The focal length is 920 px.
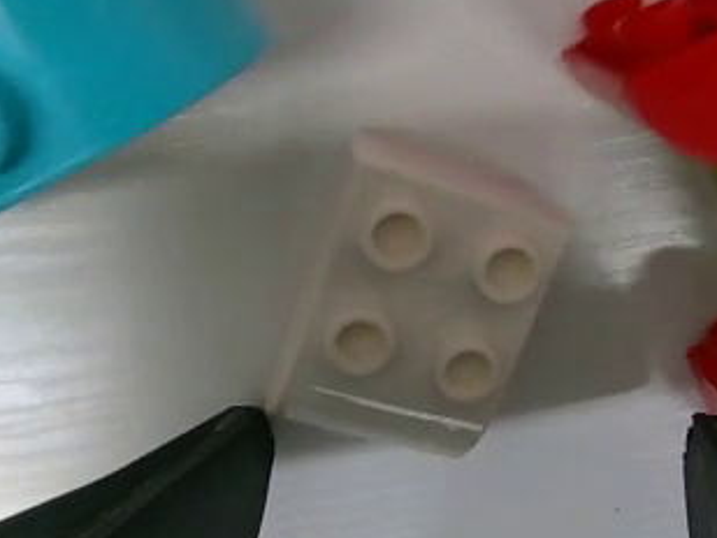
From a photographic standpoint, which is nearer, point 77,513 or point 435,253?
point 77,513

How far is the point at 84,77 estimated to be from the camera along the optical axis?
0.264 ft

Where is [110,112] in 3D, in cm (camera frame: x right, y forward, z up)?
(-2.0, 8.1, 1.3)

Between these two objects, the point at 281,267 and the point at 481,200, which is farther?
the point at 281,267

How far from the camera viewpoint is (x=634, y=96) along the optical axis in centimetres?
11.0

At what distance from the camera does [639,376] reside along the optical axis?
0.512ft

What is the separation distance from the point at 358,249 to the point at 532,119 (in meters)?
0.036

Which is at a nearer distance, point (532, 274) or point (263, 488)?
point (532, 274)

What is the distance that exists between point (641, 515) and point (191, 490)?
0.299 ft

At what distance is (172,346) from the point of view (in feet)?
0.490

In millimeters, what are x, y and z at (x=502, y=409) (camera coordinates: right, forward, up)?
(25, 157, -25)

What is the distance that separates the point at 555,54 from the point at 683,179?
0.098ft

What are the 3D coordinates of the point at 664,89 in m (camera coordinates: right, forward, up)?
(0.038, 0.109, 0.022)

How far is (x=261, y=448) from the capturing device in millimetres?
149

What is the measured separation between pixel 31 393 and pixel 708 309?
112 mm

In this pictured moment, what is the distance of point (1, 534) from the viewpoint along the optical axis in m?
0.097

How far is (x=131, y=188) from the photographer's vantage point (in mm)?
141

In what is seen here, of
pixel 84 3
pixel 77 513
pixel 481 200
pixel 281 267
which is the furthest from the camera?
pixel 281 267

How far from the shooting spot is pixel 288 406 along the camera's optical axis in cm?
13.5

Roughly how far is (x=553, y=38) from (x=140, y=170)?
0.209 feet

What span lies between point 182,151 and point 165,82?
57mm

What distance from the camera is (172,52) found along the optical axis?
0.083 m

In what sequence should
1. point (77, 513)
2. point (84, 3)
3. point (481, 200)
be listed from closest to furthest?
point (84, 3) → point (77, 513) → point (481, 200)
